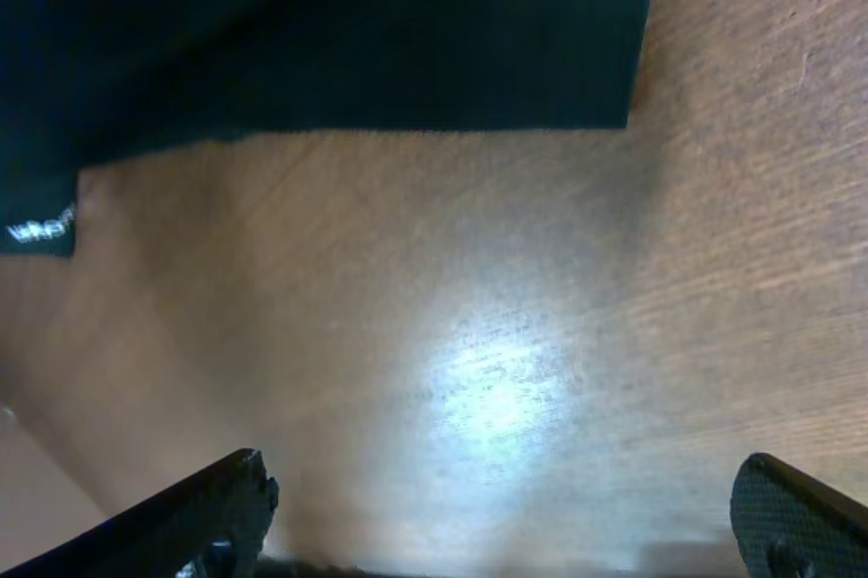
Q1. If the gripper was sweeping leftward in the camera view to line up with the small white logo at (29, 232) and stopped now, which describes its error, overshot or stopped short?
A1. stopped short

Q2. Stitching this image onto the right end of a panorama, would the black garment at (129, 77) sit nearer the stitch line than the far edge?
A2. yes

